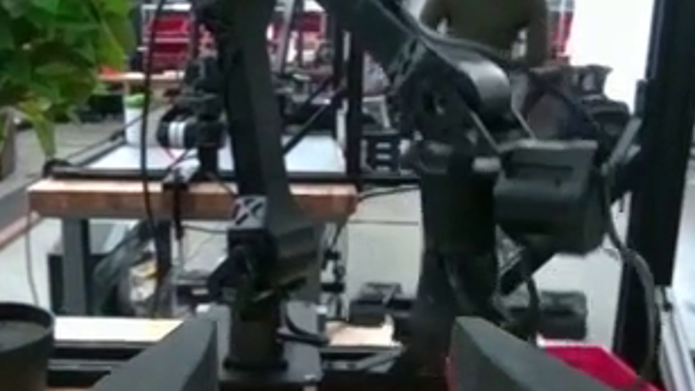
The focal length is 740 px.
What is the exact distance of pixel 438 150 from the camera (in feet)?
2.00

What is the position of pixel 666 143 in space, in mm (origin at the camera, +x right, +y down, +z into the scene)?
(282, -45, 681)

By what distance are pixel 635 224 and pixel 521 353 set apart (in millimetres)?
657

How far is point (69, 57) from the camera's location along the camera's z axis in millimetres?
517

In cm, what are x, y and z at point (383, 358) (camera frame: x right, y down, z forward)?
(3.5, 16.3, 73.1)

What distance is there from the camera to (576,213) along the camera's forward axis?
0.54m

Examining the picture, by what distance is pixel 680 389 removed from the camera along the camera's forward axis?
66.8 centimetres

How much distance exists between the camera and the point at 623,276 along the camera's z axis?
2.373 ft

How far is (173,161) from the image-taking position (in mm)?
1908

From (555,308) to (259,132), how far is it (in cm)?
29.3

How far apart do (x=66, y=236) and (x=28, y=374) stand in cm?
132.3

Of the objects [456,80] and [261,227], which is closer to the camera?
[456,80]

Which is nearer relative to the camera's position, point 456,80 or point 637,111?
point 456,80

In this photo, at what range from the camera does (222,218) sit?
68.15 inches

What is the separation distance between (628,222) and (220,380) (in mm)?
411

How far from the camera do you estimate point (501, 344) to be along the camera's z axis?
95 millimetres

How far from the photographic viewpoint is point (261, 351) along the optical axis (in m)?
0.70

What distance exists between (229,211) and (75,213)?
0.38 m

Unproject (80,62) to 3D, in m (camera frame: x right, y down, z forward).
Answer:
(-0.196, -0.098, 0.525)

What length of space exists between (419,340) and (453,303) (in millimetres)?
61
